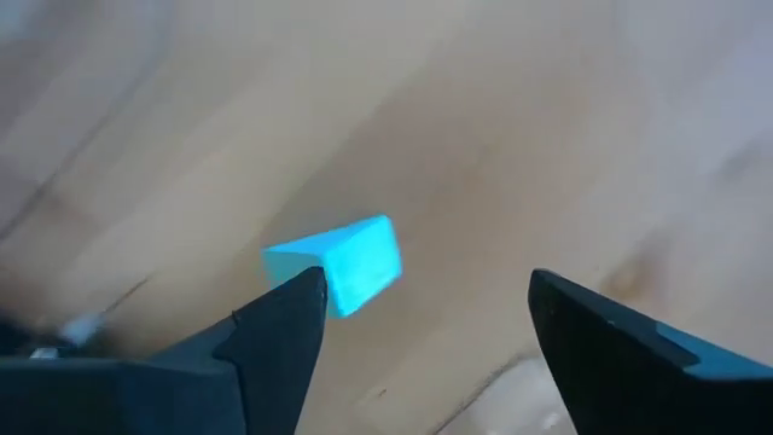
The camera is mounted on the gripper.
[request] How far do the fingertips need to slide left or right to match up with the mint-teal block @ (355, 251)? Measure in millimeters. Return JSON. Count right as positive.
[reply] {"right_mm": -24}
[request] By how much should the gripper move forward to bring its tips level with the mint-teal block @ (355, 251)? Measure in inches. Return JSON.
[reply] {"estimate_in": 1.7}
